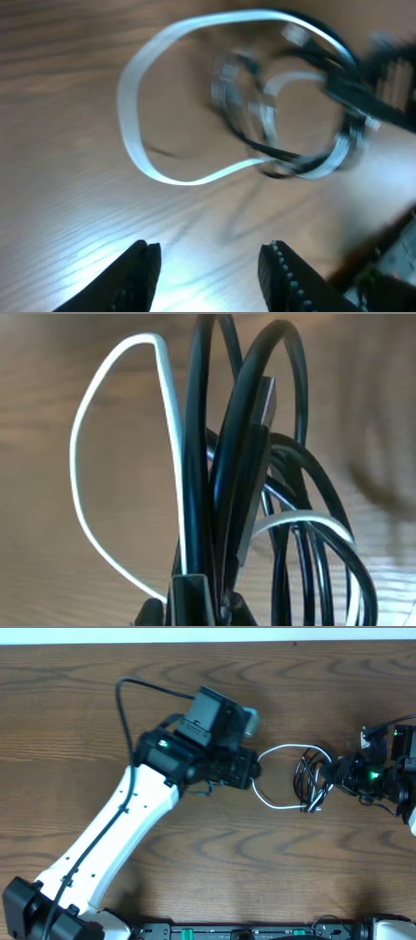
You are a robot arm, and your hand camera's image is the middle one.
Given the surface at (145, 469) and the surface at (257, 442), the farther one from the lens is the surface at (145, 469).
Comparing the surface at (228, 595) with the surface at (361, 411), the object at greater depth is the surface at (361, 411).
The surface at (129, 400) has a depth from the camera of 315 mm.
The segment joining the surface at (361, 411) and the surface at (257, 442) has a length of 115 mm.
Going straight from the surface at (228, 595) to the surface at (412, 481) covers 140 mm.
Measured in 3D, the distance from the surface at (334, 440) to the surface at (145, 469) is 138 mm.
